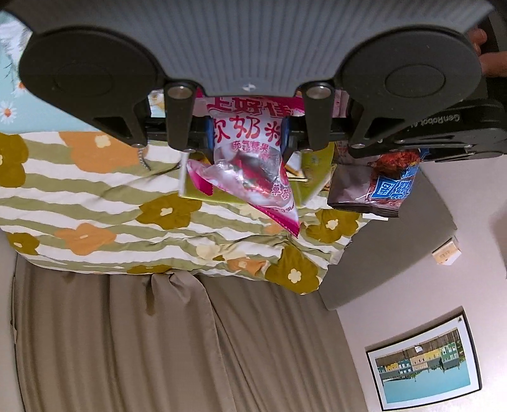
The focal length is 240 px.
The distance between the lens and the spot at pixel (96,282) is 115 cm.
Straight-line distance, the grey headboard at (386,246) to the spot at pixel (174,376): 134 cm.
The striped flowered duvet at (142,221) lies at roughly 85 cm from the camera.
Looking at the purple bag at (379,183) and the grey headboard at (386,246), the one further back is the grey headboard.
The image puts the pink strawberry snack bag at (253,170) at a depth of 12 cm.
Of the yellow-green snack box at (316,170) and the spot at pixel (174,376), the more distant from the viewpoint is the spot at pixel (174,376).
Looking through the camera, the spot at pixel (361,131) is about 8 cm away.
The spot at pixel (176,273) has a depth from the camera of 123 cm.
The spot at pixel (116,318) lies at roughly 106 cm from the camera.
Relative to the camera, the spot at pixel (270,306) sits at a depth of 151 cm.
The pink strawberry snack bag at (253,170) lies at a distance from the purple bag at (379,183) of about 13 cm.
